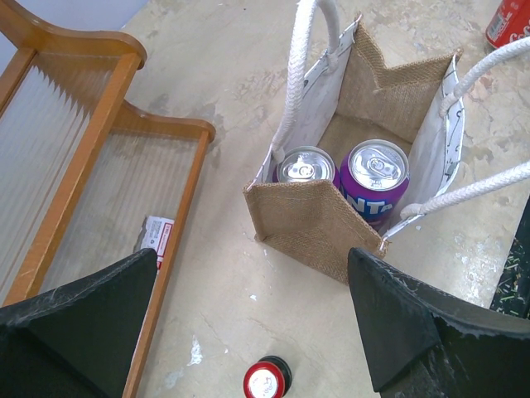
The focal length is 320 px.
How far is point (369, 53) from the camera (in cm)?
31.3
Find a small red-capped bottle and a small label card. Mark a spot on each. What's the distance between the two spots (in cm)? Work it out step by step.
Small red-capped bottle: pixel (267, 380), depth ~ 27.1 cm
Small label card: pixel (156, 237), depth ~ 39.3 cm
Gap across the image ~ 17.3 cm
Depth gap = 39.3 - 27.1 = 12.2 cm
Straight-line distance = sqrt(gap across the image**2 + depth gap**2) = sqrt(17.3**2 + 12.2**2) = 21.2 cm
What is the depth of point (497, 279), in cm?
35.0
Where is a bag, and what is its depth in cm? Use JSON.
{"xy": [319, 224], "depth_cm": 32.0}
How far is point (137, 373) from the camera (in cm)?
32.9
